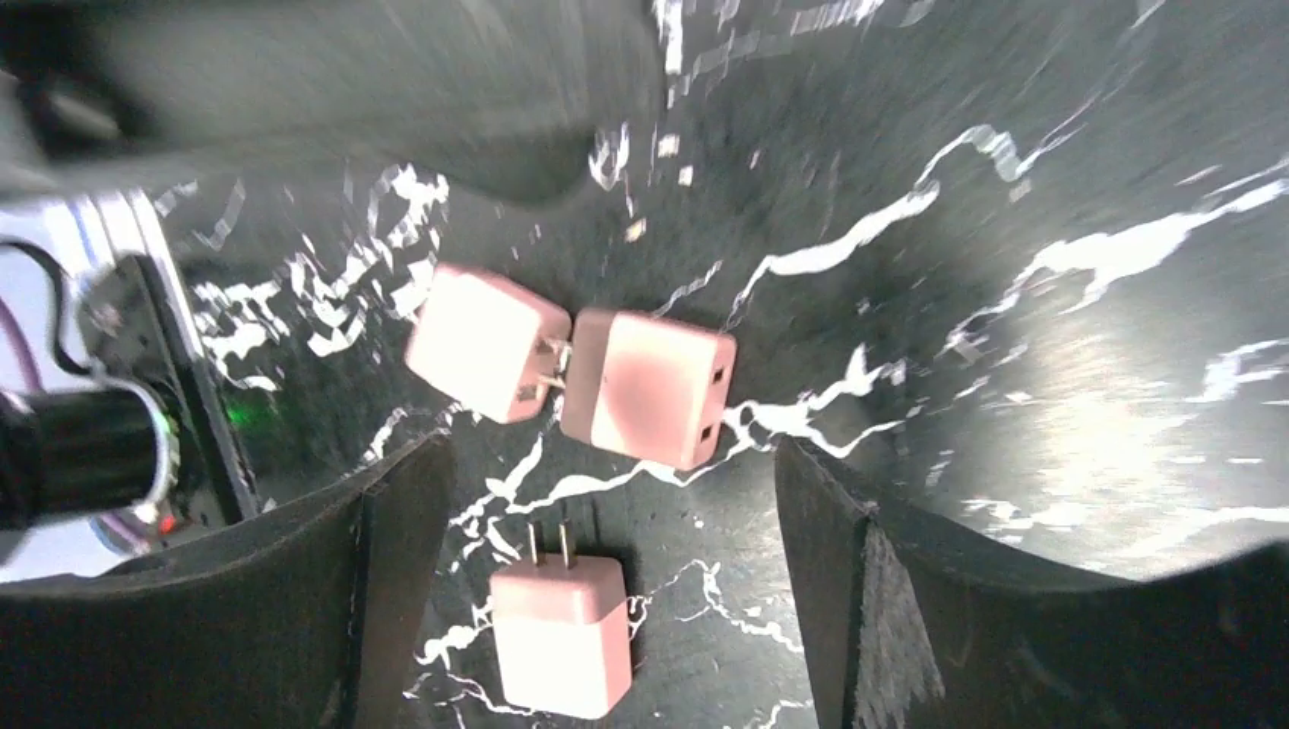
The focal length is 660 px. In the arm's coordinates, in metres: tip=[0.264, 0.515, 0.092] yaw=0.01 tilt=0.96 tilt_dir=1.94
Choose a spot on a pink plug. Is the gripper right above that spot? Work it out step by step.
Pink plug: at (561, 637)
Spot straight below the gripper: (685, 432)
Error right in the image ~ -0.043 m
Error up in the image ~ -0.068 m
Image right, in the arm's axes = (cos(yaw), sin(yaw)) = (cos(0.01), sin(0.01)) = (1.000, 0.010)
Image up, in the arm's axes = (-sin(yaw), cos(yaw)) = (-0.010, 1.000)
Move = error right * image right + error up * image up = -0.043 * (1.000, 0.010) + (-0.068) * (-0.010, 1.000) = (-0.042, -0.068) m
New position = tip + move = (0.264, 0.515) + (-0.042, -0.068) = (0.222, 0.447) m
Length of the move = sqrt((-0.042)**2 + (-0.068)**2) = 0.080 m
Lined up (within 0.02 m)? 0.080 >= 0.02, so no
